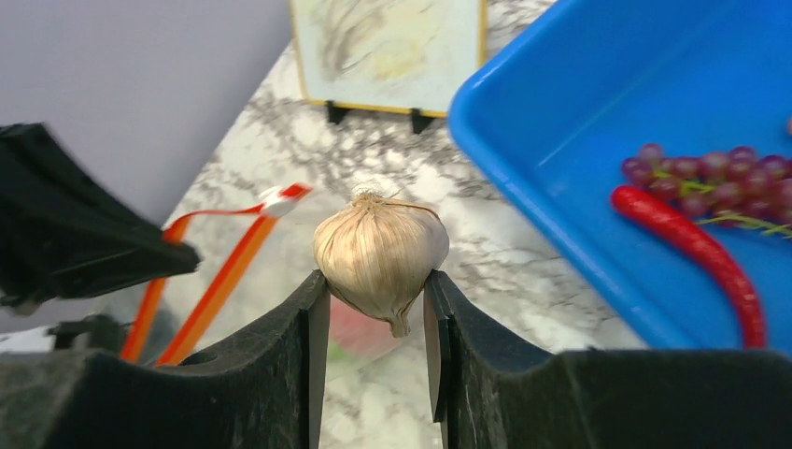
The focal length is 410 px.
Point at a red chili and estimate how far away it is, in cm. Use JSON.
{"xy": [695, 247], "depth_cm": 29.0}
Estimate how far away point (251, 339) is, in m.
0.084
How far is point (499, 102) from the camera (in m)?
0.336
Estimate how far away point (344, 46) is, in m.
0.517
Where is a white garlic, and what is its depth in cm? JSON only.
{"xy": [381, 245], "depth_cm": 12.4}
